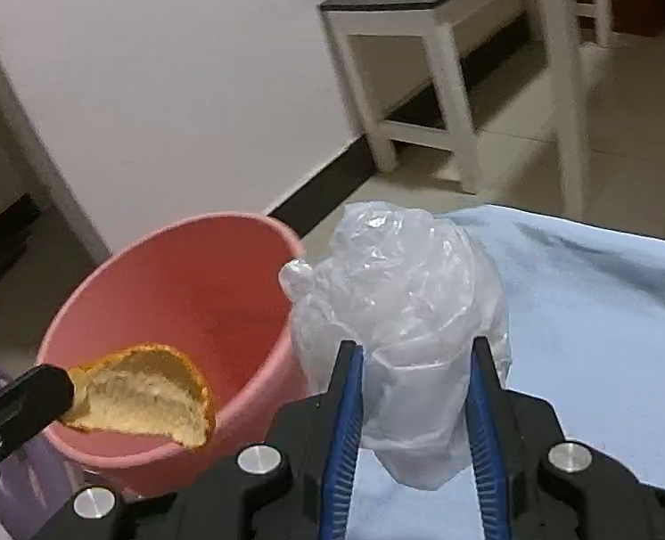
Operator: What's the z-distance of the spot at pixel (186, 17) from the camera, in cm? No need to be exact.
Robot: 89 cm
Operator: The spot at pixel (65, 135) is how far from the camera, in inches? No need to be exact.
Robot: 32 in
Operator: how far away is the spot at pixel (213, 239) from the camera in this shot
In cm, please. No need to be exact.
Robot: 44 cm
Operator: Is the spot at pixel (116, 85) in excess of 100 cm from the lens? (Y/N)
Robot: N
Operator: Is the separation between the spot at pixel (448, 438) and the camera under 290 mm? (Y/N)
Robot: Y
